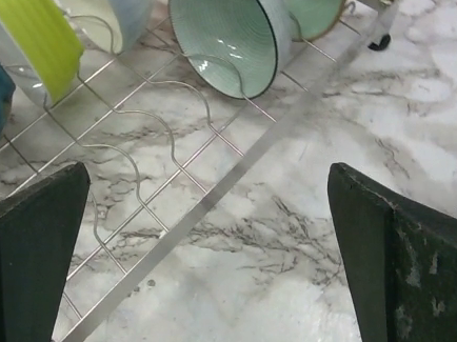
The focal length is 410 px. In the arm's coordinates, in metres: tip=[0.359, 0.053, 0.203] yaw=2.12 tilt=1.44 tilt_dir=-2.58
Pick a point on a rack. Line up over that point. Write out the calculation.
Rack: pixel (120, 91)
Spot straight below the gripper: (233, 283)
Offset right in the picture ~ -0.107 m
Offset up in the picture ~ 0.181 m
Picture right, in the arm's axes = (cos(yaw), sin(yaw)) = (cos(2.12), sin(2.12)) = (-0.522, 0.853)
Picture up, in the arm's axes = (-sin(yaw), cos(yaw)) = (-0.853, -0.522)
Move = offset right * picture right + offset up * picture up = -0.107 * (-0.522, 0.853) + 0.181 * (-0.853, -0.522) = (-0.099, -0.186) m
Target = tip + move = (0.359, 0.053) + (-0.099, -0.186) = (0.260, -0.133) m
Distance to move = sqrt((-0.099)**2 + (-0.186)**2) = 0.211 m
Already lined up (within 0.02 m)? 0.211 >= 0.02, so no
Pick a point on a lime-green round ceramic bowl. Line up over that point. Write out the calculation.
Lime-green round ceramic bowl: pixel (20, 22)
Spot straight below the gripper: (233, 283)
Offset right in the picture ~ -0.142 m
Offset up in the picture ~ 0.153 m
Picture right, in the arm's axes = (cos(yaw), sin(yaw)) = (cos(2.12), sin(2.12)) = (-0.522, 0.853)
Picture up, in the arm's axes = (-sin(yaw), cos(yaw)) = (-0.853, -0.522)
Move = offset right * picture right + offset up * picture up = -0.142 * (-0.522, 0.853) + 0.153 * (-0.853, -0.522) = (-0.056, -0.201) m
Target = tip + move = (0.359, 0.053) + (-0.056, -0.201) = (0.303, -0.148) m
Distance to move = sqrt((-0.056)**2 + (-0.201)**2) = 0.209 m
Already lined up (within 0.02 m)? 0.209 >= 0.02, so no
